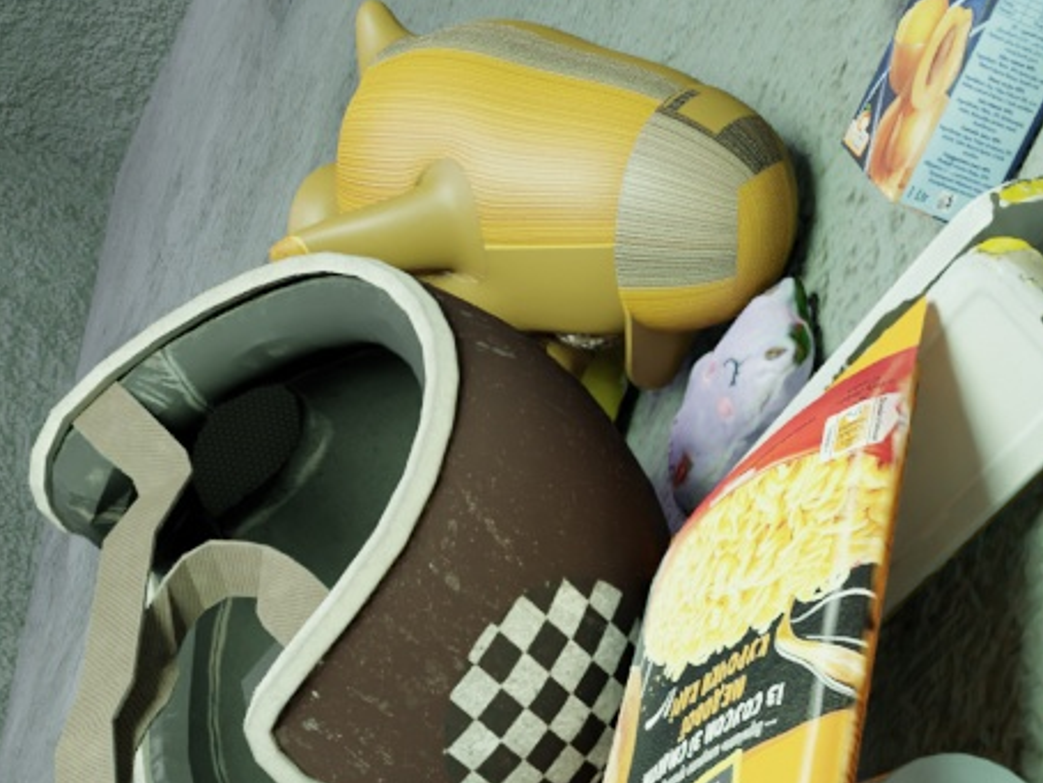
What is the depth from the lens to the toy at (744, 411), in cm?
83.1
